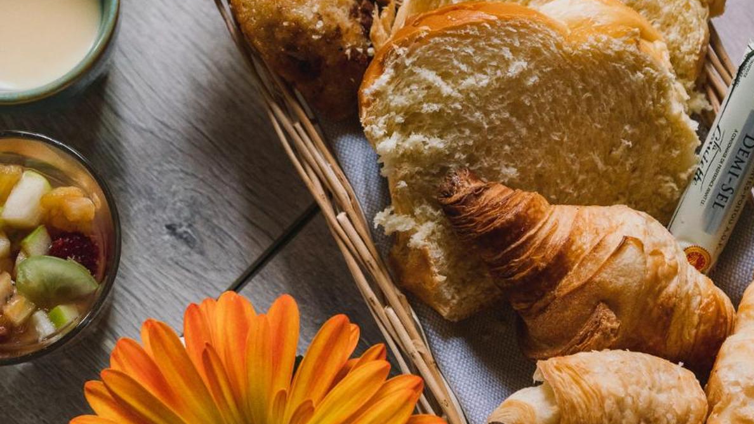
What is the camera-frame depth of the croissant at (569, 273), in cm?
57.4
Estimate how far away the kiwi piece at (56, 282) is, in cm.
61.0
